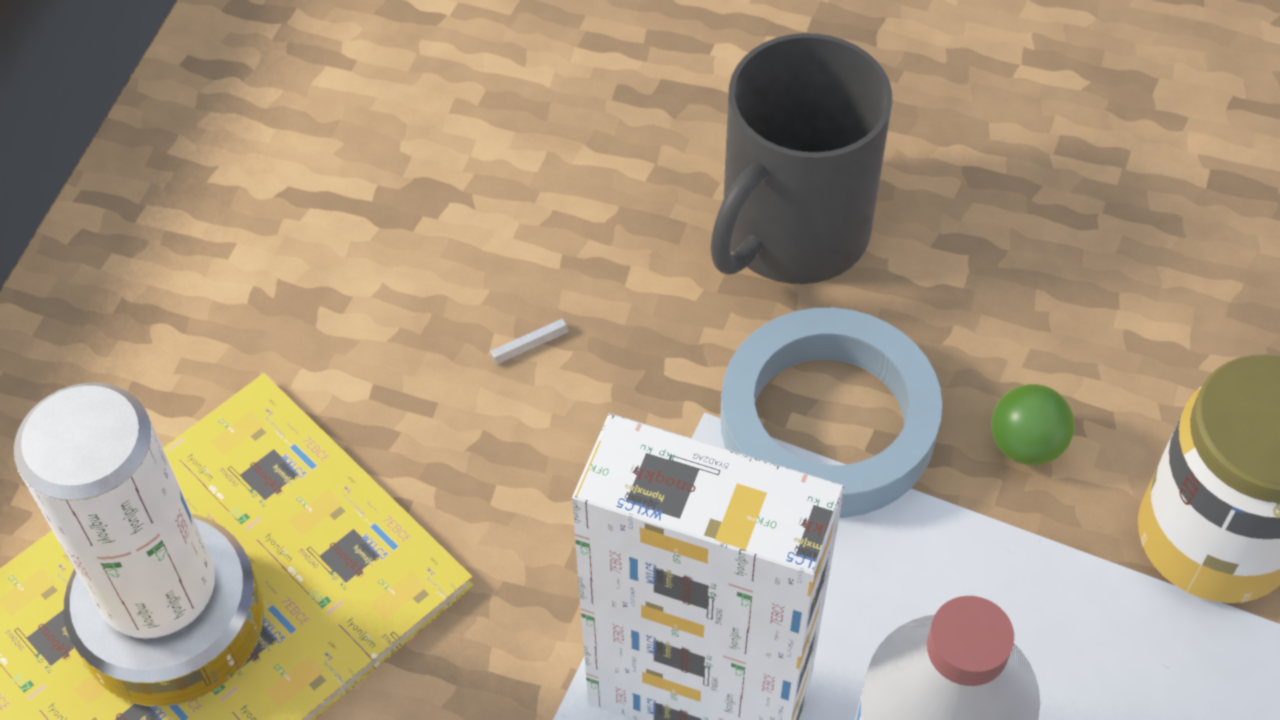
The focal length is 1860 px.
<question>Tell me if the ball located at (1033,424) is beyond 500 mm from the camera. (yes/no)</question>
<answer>Yes.</answer>
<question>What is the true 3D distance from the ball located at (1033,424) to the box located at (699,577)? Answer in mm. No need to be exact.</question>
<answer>I get 253 mm.</answer>
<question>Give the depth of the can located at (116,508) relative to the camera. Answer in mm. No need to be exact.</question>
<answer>724 mm from the camera.</answer>
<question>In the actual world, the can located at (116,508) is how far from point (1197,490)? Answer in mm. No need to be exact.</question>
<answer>I get 456 mm.</answer>
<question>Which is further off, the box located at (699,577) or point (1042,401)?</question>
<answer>It would be point (1042,401).</answer>
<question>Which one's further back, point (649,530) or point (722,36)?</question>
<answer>That's point (722,36).</answer>
